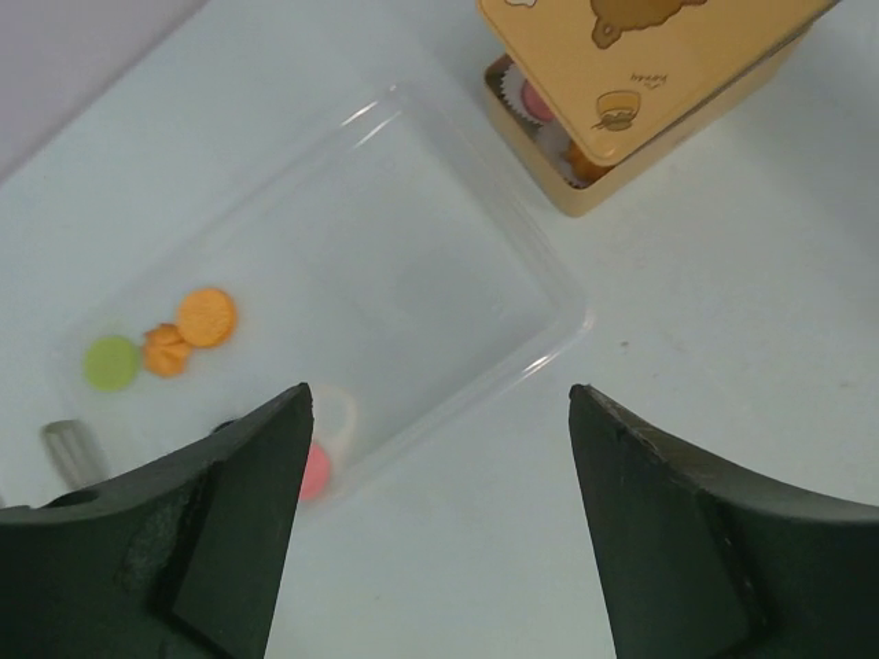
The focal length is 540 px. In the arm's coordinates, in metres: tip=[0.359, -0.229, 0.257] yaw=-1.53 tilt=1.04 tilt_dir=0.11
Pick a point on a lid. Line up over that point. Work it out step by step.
Lid: pixel (618, 67)
Spot straight below the gripper: (487, 408)
Gap right in the picture ≈ 0.077 m
Gap up in the picture ≈ 0.159 m
Picture right, in the arm's axes = (cos(yaw), sin(yaw)) = (cos(-1.53), sin(-1.53)) = (0.041, -0.999)
Picture up, in the arm's axes = (-sin(yaw), cos(yaw)) = (0.999, 0.041)
Move = gap right × picture right + gap up × picture up = 0.077 × (0.041, -0.999) + 0.159 × (0.999, 0.041) = (0.162, -0.070) m
New position = tip + move = (0.359, -0.229) + (0.162, -0.070) = (0.521, -0.299) m
Distance to move = √(0.162² + (-0.070)²) = 0.176 m
Lined up to begin with (within 0.02 m)? 0.176 ≥ 0.02, so no
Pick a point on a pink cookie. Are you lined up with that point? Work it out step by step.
Pink cookie: pixel (319, 467)
Spot straight below the gripper: (487, 408)
Gap right in the picture ≈ -0.124 m
Gap up in the picture ≈ -0.042 m
Picture right, in the arm's axes = (cos(yaw), sin(yaw)) = (cos(-1.53), sin(-1.53)) = (0.041, -0.999)
Picture up, in the arm's axes = (-sin(yaw), cos(yaw)) = (0.999, 0.041)
Move = gap right × picture right + gap up × picture up = -0.124 × (0.041, -0.999) + (-0.042) × (0.999, 0.041) = (-0.047, 0.122) m
New position = tip + move = (0.359, -0.229) + (-0.047, 0.122) = (0.312, -0.107) m
Distance to move = √((-0.047)² + 0.122²) = 0.131 m
Lined up (within 0.02 m)? 0.131 ≥ 0.02, so no
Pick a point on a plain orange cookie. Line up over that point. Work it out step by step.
Plain orange cookie: pixel (206, 312)
Spot straight below the gripper: (487, 408)
Gap right in the picture ≈ -0.216 m
Gap up in the picture ≈ 0.077 m
Picture right, in the arm's axes = (cos(yaw), sin(yaw)) = (cos(-1.53), sin(-1.53)) = (0.041, -0.999)
Picture up, in the arm's axes = (-sin(yaw), cos(yaw)) = (0.999, 0.041)
Move = gap right × picture right + gap up × picture up = -0.216 × (0.041, -0.999) + 0.077 × (0.999, 0.041) = (0.068, 0.219) m
New position = tip + move = (0.359, -0.229) + (0.068, 0.219) = (0.427, -0.010) m
Distance to move = √(0.068² + 0.219²) = 0.229 m
Lined up to begin with (within 0.02 m)? 0.229 ≥ 0.02, so no
